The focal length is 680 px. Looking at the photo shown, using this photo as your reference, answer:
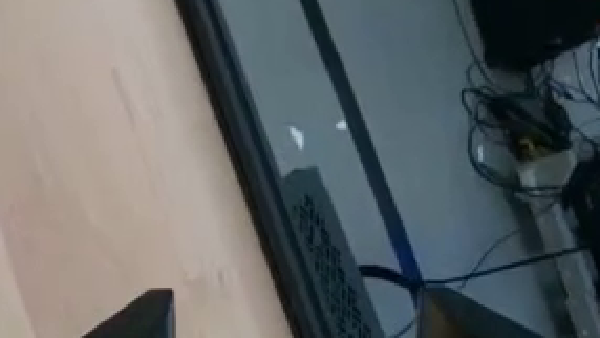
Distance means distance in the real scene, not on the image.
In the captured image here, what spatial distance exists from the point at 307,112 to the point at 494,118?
0.85 meters

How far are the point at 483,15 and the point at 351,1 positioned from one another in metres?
0.67

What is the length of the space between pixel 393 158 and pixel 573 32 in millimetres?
823

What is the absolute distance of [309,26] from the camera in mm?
1874

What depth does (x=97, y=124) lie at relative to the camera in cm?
38.2

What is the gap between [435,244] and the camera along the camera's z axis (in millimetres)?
1930

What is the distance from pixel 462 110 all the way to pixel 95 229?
197.3cm

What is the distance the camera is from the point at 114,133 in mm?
388

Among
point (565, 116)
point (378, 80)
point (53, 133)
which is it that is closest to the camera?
point (53, 133)

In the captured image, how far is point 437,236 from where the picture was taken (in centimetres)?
194.7

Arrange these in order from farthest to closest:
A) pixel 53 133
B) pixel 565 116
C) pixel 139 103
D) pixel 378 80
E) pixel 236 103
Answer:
pixel 565 116 > pixel 378 80 > pixel 236 103 > pixel 139 103 > pixel 53 133

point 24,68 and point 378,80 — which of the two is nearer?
point 24,68

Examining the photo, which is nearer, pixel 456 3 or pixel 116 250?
pixel 116 250

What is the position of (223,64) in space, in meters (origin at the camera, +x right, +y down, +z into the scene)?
(-0.050, -0.067, 0.438)

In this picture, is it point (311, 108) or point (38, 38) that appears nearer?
point (38, 38)

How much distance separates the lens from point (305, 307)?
16.67 inches

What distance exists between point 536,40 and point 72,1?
2200 mm

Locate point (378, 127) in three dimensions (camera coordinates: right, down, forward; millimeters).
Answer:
(211, -114, 1926)

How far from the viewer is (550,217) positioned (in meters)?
2.18

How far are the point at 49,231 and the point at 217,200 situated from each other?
0.366ft

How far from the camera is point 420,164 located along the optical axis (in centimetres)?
200.0

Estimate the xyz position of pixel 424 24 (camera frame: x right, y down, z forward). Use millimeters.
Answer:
(390, -460, 2248)

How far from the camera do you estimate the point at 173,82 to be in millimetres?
427
